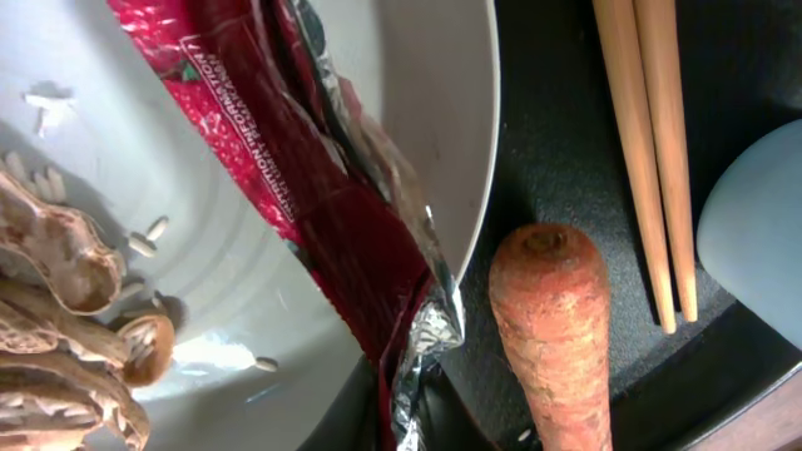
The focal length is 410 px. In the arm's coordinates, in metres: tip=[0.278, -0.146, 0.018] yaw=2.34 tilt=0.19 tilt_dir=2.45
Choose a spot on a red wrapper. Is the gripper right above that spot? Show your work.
Red wrapper: pixel (271, 158)
Where the gripper would land: (384, 312)
Offset right in the picture: about -0.023 m
Offset up in the picture: about 0.050 m
Picture right, in the arm's axes = (cos(yaw), sin(yaw)) = (cos(2.34), sin(2.34)) = (-0.696, 0.718)
Picture up, in the arm's axes = (-sin(yaw), cos(yaw)) = (-0.718, -0.696)
Move = offset right * picture right + offset up * picture up = -0.023 * (-0.696, 0.718) + 0.050 * (-0.718, -0.696) = (-0.020, -0.051) m
Goal = tip + move = (0.278, -0.146) + (-0.020, -0.051) = (0.258, -0.197) m
Distance to move = sqrt((-0.020)^2 + (-0.051)^2) = 0.055 m
Lined up (within 0.02 m)? 0.055 >= 0.02, so no
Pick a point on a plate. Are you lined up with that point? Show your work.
Plate: pixel (420, 87)
Where the gripper would land: (384, 312)
Offset right in the picture: about 0.009 m
Offset up in the picture: about 0.061 m
Picture right, in the arm's axes = (cos(yaw), sin(yaw)) = (cos(2.34), sin(2.34)) = (-0.696, 0.718)
Picture up, in the arm's axes = (-sin(yaw), cos(yaw)) = (-0.718, -0.696)
Move = offset right * picture right + offset up * picture up = 0.009 * (-0.696, 0.718) + 0.061 * (-0.718, -0.696) = (-0.050, -0.036) m
Goal = tip + move = (0.278, -0.146) + (-0.050, -0.036) = (0.228, -0.182) m
Distance to move = sqrt((-0.050)^2 + (-0.036)^2) = 0.062 m
Lined up (within 0.02 m)? 0.062 >= 0.02, so no
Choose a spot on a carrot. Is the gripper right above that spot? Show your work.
Carrot: pixel (550, 327)
Where the gripper would land: (384, 312)
Offset right in the picture: about 0.036 m
Offset up in the picture: about 0.010 m (measured in the arm's xy plane; from this camera angle, the point appears below the landing spot)
Picture right, in the arm's axes = (cos(yaw), sin(yaw)) = (cos(2.34), sin(2.34)) = (-0.696, 0.718)
Picture up, in the arm's axes = (-sin(yaw), cos(yaw)) = (-0.718, -0.696)
Move = offset right * picture right + offset up * picture up = 0.036 * (-0.696, 0.718) + 0.010 * (-0.718, -0.696) = (-0.032, 0.019) m
Goal = tip + move = (0.278, -0.146) + (-0.032, 0.019) = (0.246, -0.127) m
Distance to move = sqrt((-0.032)^2 + 0.019^2) = 0.037 m
Lined up (within 0.02 m)? 0.037 >= 0.02, so no
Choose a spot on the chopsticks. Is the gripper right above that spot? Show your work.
Chopsticks: pixel (645, 138)
Where the gripper would land: (384, 312)
Offset right in the picture: about 0.070 m
Offset up in the picture: about 0.048 m
Picture right, in the arm's axes = (cos(yaw), sin(yaw)) = (cos(2.34), sin(2.34)) = (-0.696, 0.718)
Picture up, in the arm's axes = (-sin(yaw), cos(yaw)) = (-0.718, -0.696)
Move = offset right * picture right + offset up * picture up = 0.070 * (-0.696, 0.718) + 0.048 * (-0.718, -0.696) = (-0.083, 0.017) m
Goal = tip + move = (0.278, -0.146) + (-0.083, 0.017) = (0.195, -0.129) m
Distance to move = sqrt((-0.083)^2 + 0.017^2) = 0.085 m
Lined up (within 0.02 m)? 0.085 >= 0.02, so no
